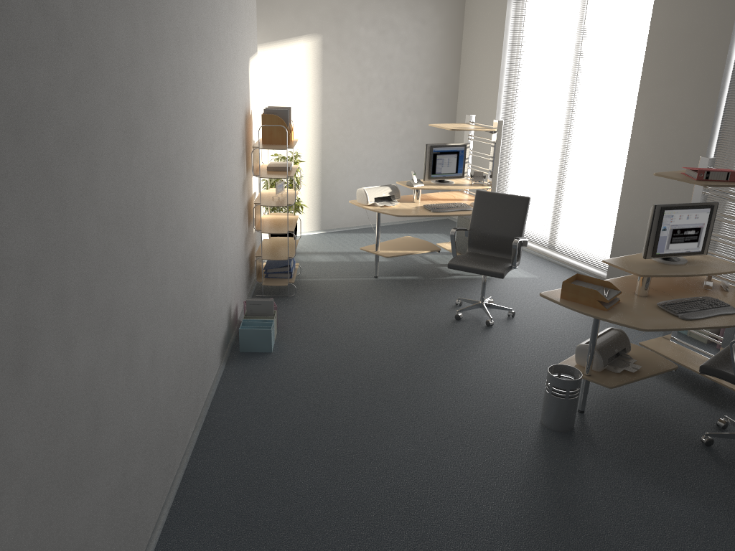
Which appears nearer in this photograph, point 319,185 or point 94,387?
point 94,387

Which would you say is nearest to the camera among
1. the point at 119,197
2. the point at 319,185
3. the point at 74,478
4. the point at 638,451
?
the point at 74,478

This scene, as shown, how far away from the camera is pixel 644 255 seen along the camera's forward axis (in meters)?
4.32

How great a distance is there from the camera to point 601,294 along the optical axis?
3.95 m

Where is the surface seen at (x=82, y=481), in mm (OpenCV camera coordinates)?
(-980, 709, 2186)

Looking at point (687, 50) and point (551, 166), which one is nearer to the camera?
point (687, 50)

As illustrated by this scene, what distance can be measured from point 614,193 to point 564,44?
1661 mm

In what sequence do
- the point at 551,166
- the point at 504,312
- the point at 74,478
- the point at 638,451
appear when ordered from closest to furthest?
the point at 74,478 < the point at 638,451 < the point at 504,312 < the point at 551,166

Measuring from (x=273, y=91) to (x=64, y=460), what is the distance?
574cm

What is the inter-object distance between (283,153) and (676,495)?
5450 millimetres

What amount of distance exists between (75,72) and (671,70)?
5.19 meters

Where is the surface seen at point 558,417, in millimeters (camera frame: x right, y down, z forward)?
(1184, 885, 3956)

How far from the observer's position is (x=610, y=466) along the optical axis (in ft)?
12.0

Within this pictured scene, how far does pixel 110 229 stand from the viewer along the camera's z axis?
2.39 m

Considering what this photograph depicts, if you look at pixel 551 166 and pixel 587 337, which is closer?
pixel 587 337

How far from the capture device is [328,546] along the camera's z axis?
3016mm

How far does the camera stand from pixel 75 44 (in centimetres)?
205

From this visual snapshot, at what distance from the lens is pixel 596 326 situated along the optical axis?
13.1ft

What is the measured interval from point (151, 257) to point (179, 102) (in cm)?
93

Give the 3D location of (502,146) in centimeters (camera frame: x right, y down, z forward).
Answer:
(165, -158, 778)

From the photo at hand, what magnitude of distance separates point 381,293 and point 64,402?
4.21 metres

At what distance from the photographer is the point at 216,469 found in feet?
11.6

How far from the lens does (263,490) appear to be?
3375 millimetres
